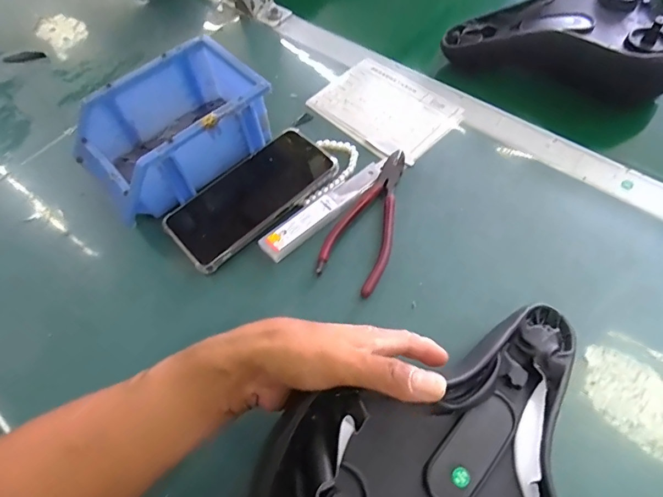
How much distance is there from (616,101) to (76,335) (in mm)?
640

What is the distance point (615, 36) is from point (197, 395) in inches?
21.93

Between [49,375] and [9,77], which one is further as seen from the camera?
[9,77]

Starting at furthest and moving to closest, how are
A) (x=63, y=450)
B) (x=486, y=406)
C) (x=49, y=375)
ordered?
(x=49, y=375) → (x=486, y=406) → (x=63, y=450)

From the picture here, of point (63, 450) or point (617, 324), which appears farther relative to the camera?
point (617, 324)

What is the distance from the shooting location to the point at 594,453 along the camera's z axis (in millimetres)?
308

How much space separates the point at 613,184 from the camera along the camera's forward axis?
422mm

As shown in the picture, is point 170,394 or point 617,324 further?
point 617,324

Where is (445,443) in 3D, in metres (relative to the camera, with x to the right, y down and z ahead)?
(0.068, 0.117, 0.263)

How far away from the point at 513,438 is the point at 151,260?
1.088ft

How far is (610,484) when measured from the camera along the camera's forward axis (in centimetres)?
29.8

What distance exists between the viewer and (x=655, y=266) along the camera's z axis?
379mm

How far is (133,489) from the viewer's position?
255 mm

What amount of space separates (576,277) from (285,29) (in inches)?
18.79

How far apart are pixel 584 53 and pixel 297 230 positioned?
15.15 inches

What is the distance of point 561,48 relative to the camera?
0.497m

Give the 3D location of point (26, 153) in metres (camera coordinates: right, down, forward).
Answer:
(-0.348, -0.108, 0.503)

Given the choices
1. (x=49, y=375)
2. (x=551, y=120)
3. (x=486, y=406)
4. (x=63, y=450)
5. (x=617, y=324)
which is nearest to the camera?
(x=63, y=450)

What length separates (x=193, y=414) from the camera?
10.01 inches

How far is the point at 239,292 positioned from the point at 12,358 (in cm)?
22.0

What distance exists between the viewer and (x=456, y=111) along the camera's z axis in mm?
487

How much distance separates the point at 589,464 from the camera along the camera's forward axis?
0.305m

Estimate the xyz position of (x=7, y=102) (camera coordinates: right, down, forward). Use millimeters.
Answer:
(-417, -188, 566)
